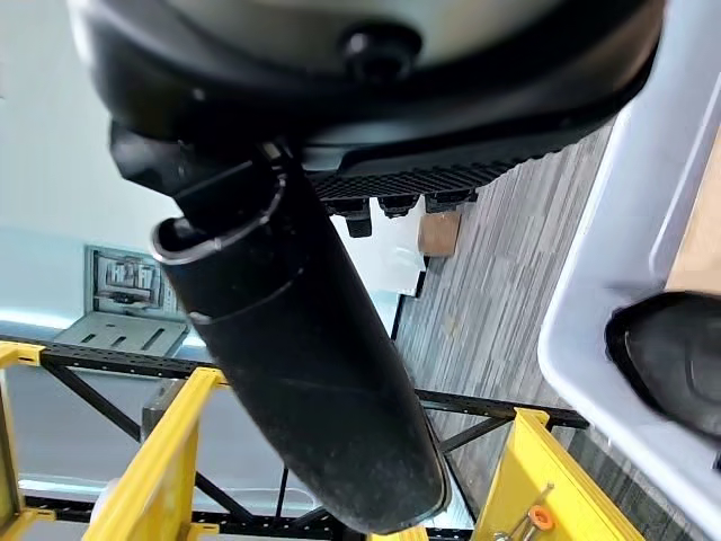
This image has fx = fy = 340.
From where this photo was taken, how far away is the surface at (524, 377)? A rough figure will do. Tell me briefly. Answer: I'd estimate 1.14 metres.
camera to the surface at (613, 485) longer than camera to the surface at (332, 339)? (yes/no) Answer: yes
I'm wondering how far the surface at (550, 225) is from the surface at (524, 377). A rough figure will do. Tell me briefly. Answer: The distance is about 0.51 metres.
